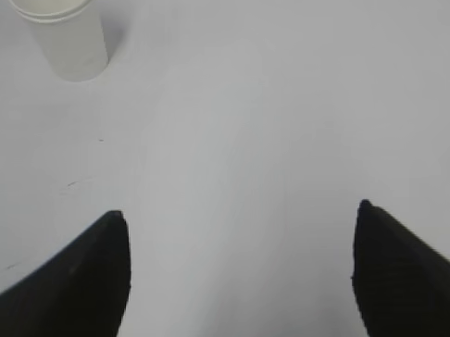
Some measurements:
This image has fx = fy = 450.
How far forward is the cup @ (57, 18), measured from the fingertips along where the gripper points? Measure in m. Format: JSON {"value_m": 0.283}
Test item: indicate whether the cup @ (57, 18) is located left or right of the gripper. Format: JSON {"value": "left"}
